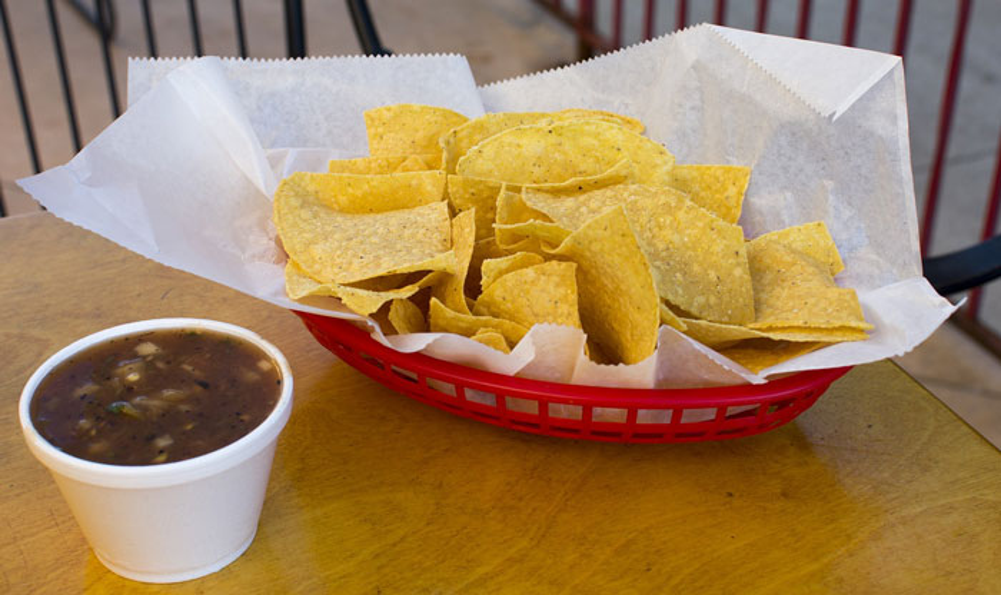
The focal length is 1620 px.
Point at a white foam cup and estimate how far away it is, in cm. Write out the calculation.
Position in the image: (172, 492)
Edge pixels: (57, 484), (266, 484)
Size in pixels = 266 - 57 = 209 px
Real size ≈ 7.2 cm
Distance = focal length · real size / size in pixels = 1620 · 7.2 / 209 = 55.8 cm
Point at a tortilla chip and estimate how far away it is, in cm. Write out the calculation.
Position in the image: (565, 155)
Edge pixels: (456, 163), (668, 152)
Size in pixels = √((668 - 456)² + (163 - 152)²) = 212 px
Real size ≈ 9.4 cm
Distance = focal length · real size / size in pixels = 1620 · 9.4 / 212 = 71.8 cm
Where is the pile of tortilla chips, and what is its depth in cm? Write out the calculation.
Position in the image: (554, 238)
Edge pixels: (275, 195), (854, 293)
Size in pixels = √((854 - 275)² + (293 - 195)²) = 587 px
Real size ≈ 24.6 cm
Distance = focal length · real size / size in pixels = 1620 · 24.6 / 587 = 67.9 cm
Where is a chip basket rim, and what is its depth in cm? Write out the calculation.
Position in the image: (571, 392)
Edge pixels: (292, 311), (841, 375)
Size in pixels = √((841 - 292)² + (375 - 311)²) = 553 px
Real size ≈ 21.0 cm
Distance = focal length · real size / size in pixels = 1620 · 21.0 / 553 = 61.5 cm
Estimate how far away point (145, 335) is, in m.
0.593
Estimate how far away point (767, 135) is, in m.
0.789
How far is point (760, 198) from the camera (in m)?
0.782
